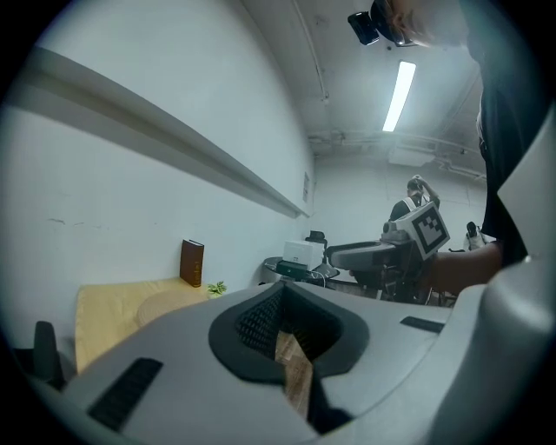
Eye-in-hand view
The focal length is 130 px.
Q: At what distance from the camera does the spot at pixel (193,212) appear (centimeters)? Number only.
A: 68.7
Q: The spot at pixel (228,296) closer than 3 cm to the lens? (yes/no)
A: No.
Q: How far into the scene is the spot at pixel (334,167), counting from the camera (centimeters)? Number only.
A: 295.7
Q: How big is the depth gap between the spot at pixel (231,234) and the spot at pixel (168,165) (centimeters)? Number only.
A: 48.1
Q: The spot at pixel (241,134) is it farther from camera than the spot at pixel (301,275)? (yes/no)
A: No.
